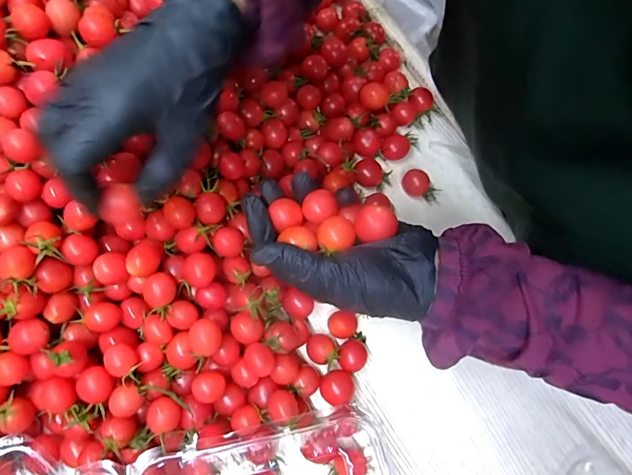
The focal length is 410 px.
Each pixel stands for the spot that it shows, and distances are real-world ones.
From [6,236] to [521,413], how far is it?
457 mm

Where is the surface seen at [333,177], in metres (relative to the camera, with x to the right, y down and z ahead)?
(0.015, -0.056, 0.390)

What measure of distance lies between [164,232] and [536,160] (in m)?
0.256

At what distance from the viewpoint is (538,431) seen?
397 mm

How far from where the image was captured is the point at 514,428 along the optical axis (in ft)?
1.287

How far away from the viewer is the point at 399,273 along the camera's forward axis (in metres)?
0.257

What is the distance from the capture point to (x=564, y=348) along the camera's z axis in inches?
10.23

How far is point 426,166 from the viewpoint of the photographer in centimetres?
45.2

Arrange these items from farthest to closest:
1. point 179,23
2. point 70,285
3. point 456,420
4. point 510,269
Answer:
1. point 456,420
2. point 70,285
3. point 510,269
4. point 179,23

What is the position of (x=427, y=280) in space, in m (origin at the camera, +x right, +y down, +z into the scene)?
(0.066, 0.026, 0.260)

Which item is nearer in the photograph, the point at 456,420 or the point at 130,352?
the point at 130,352

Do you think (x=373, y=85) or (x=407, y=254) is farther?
(x=373, y=85)

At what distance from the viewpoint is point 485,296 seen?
0.820 feet

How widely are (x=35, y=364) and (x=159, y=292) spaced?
0.353 feet

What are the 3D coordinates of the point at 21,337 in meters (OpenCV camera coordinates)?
(-0.213, 0.072, 0.274)

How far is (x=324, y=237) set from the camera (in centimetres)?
27.6

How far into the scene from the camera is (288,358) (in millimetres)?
337

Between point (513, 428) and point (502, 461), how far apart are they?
3.0 centimetres

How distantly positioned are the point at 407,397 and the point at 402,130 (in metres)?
0.270

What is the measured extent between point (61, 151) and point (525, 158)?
0.260 m

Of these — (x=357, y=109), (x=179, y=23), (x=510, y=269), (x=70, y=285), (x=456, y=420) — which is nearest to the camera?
(x=179, y=23)

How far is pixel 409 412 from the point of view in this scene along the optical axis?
38.0 cm

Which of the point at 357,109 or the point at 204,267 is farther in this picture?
the point at 357,109
